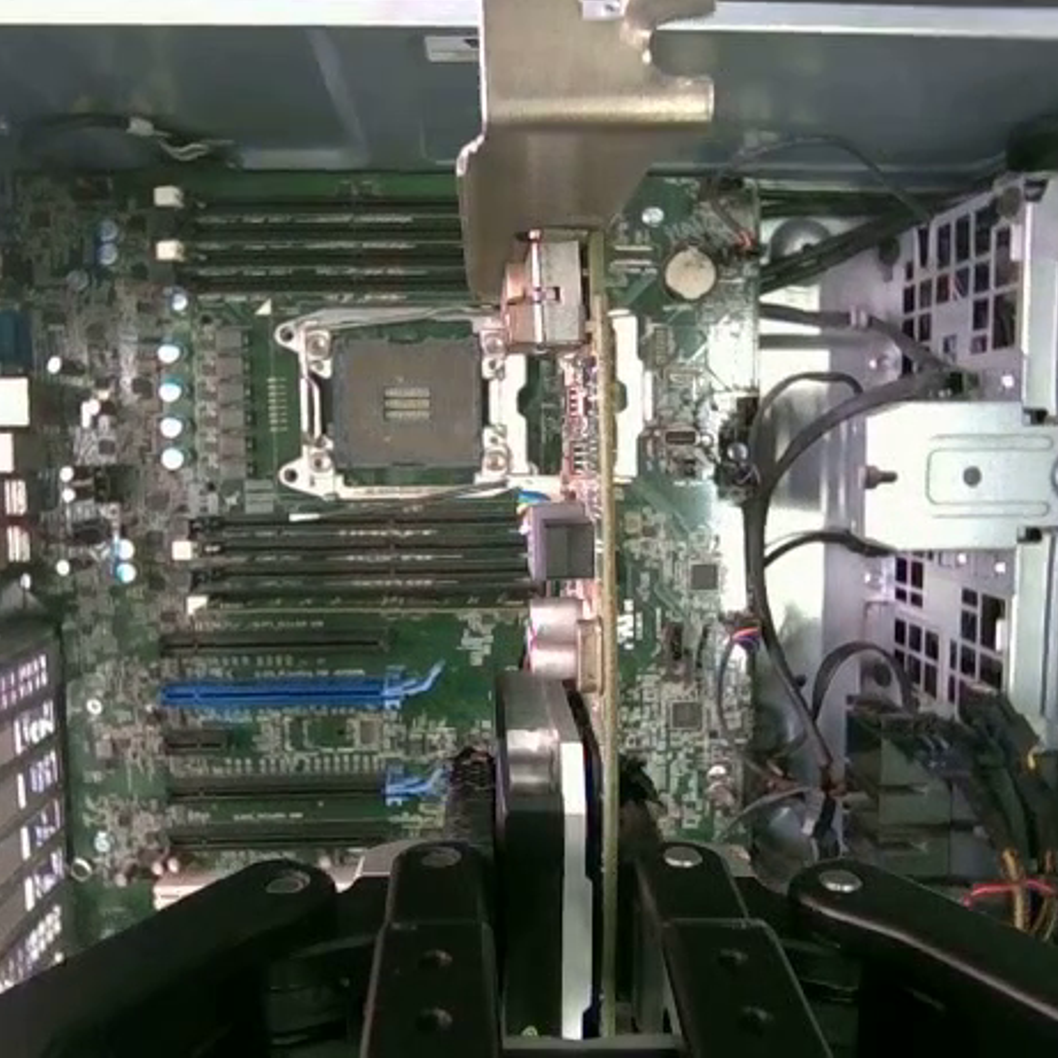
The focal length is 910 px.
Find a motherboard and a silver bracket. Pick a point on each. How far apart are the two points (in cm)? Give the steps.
Motherboard: pixel (304, 448), depth ~ 35.9 cm
Silver bracket: pixel (579, 104), depth ~ 9.9 cm
Offset across the image ~ 9.0 cm
Depth offset = 35.9 - 9.9 = 26.0 cm
Distance = sqrt(offset across the image**2 + depth offset**2) = sqrt(9.0**2 + 26.0**2) = 27.5 cm
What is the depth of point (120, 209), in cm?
35.0
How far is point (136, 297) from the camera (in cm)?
35.4
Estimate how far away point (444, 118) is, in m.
0.301
